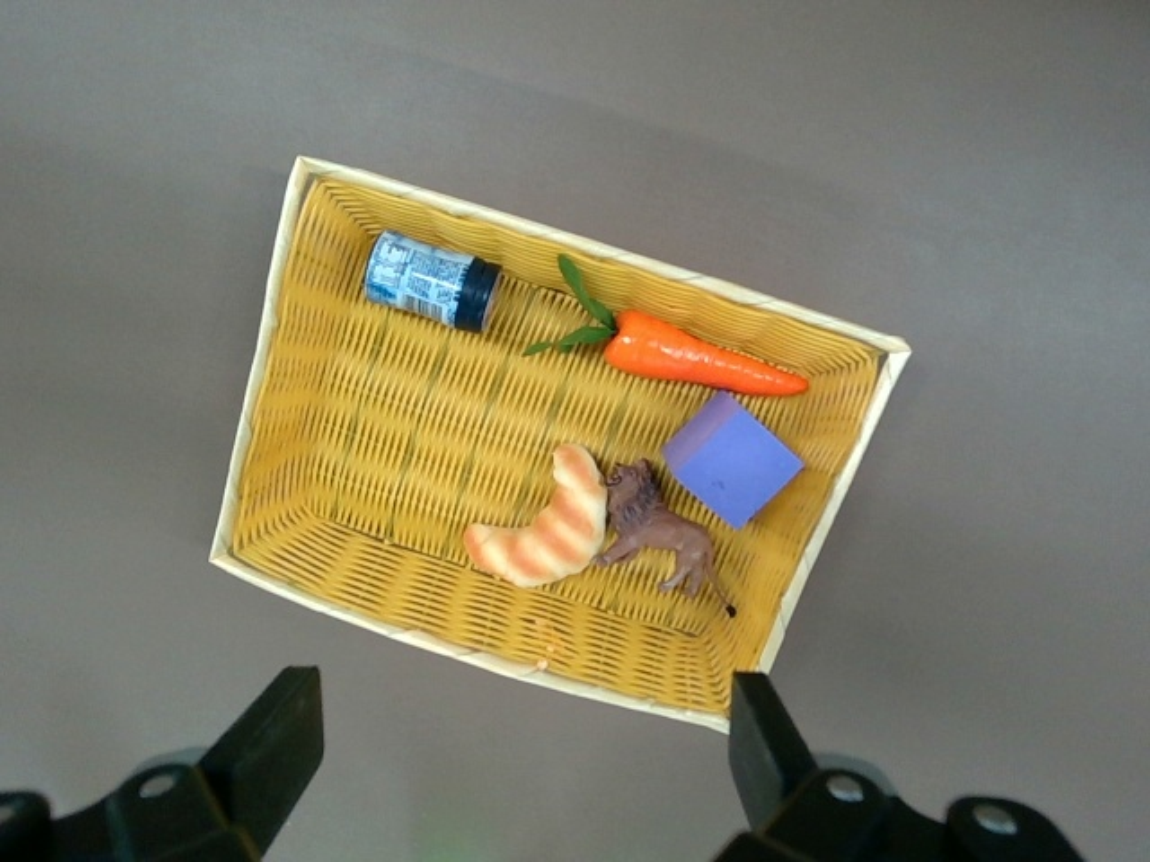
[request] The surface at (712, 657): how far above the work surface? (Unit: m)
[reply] 0.027
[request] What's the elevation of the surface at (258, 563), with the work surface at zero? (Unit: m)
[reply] 0.053
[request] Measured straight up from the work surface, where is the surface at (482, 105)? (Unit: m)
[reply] 0.000
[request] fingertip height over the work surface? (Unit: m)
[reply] 0.348
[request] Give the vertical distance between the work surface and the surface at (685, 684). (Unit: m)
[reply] 0.048
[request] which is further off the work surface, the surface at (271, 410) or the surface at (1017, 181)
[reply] surface at (271, 410)
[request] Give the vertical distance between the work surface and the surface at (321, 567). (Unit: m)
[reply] 0.039
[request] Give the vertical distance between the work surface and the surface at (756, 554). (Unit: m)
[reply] 0.022
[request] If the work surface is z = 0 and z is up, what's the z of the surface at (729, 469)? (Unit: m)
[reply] 0.065
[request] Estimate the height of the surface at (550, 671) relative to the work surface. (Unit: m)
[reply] 0.064
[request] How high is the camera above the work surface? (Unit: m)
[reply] 0.494
